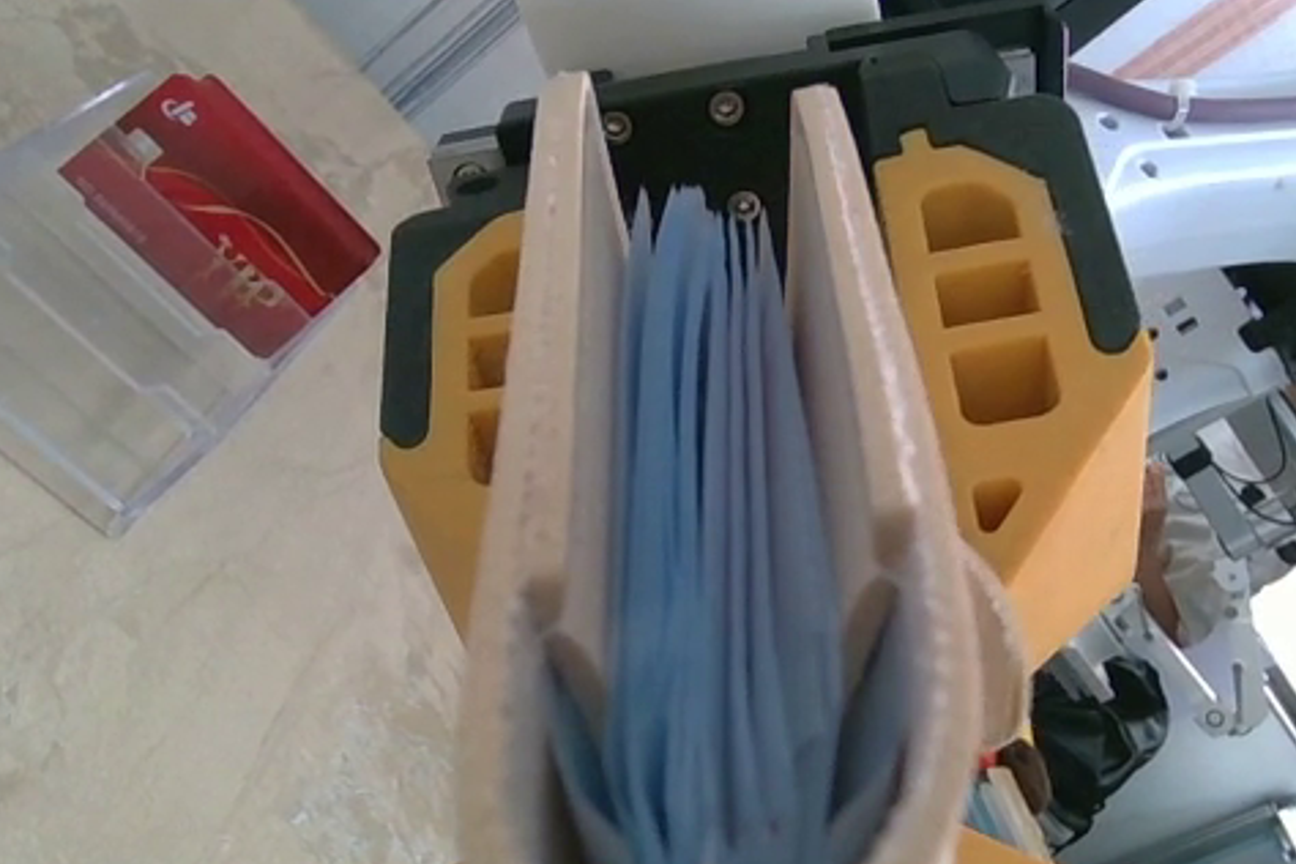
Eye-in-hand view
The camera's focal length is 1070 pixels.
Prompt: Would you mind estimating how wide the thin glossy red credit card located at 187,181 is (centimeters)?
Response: around 6.2 cm

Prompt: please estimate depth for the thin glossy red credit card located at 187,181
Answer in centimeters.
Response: around 37.1 cm

